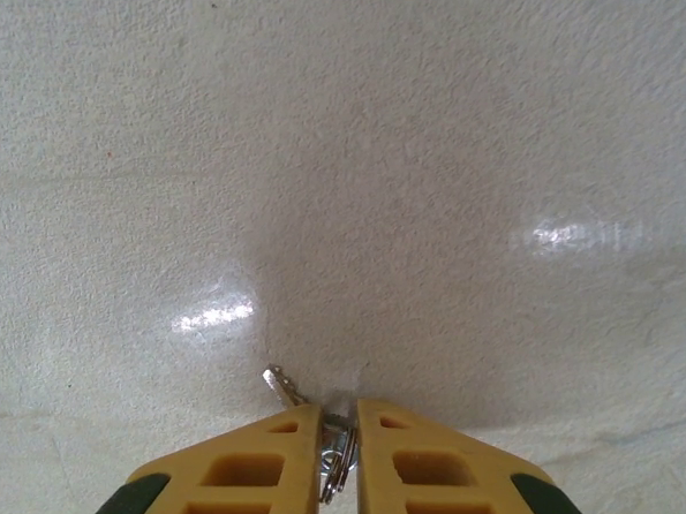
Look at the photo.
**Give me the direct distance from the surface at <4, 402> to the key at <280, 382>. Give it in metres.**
Roughly 0.068 m

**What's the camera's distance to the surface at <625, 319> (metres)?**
Roughly 0.078 m

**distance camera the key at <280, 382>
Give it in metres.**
Roughly 0.092 m

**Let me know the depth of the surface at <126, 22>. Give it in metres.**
Roughly 0.064 m

